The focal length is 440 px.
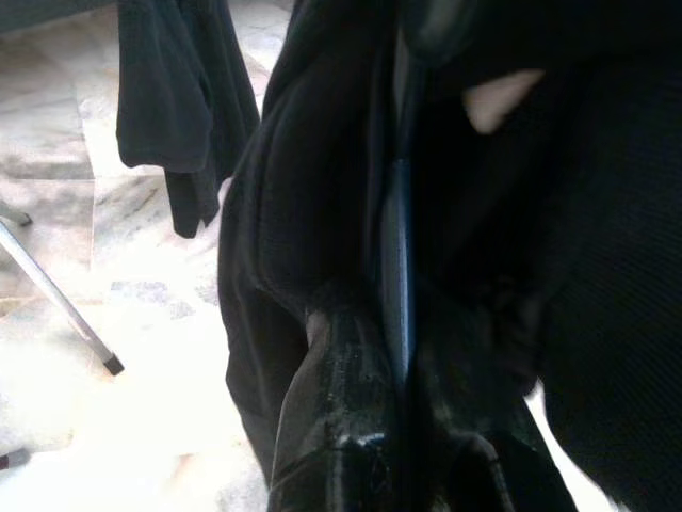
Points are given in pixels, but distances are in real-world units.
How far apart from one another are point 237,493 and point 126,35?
2.195 feet

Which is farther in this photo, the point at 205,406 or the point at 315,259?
the point at 205,406

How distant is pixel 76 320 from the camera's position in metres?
0.73

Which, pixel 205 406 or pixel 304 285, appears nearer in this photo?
pixel 304 285

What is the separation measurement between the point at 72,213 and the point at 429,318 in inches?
41.92

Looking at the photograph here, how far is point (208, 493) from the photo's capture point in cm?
69.2

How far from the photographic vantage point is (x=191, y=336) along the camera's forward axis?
32.65 inches

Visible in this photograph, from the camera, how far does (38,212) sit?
36.83 inches

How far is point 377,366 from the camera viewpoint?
63 mm

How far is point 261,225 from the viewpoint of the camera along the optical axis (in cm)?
9.5

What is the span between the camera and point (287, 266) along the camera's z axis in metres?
0.10

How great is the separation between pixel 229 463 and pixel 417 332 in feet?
2.48

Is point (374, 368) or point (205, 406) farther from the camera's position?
point (205, 406)

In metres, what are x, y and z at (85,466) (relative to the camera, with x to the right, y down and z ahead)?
(-0.416, 0.337, 0.695)

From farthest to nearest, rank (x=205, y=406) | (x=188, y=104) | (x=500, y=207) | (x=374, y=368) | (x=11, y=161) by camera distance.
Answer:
(x=11, y=161)
(x=205, y=406)
(x=188, y=104)
(x=500, y=207)
(x=374, y=368)

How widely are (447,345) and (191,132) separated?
0.61 meters

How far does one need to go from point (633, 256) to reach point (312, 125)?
6.1 centimetres

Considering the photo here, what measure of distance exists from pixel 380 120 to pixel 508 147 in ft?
0.08

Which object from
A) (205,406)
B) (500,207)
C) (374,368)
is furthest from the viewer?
(205,406)

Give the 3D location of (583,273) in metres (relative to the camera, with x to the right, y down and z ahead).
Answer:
(0.043, 0.003, 0.079)

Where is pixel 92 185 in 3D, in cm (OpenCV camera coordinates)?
(-57.8, -16.3, 98.8)

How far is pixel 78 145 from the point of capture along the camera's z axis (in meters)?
1.04

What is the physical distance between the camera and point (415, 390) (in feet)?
0.21
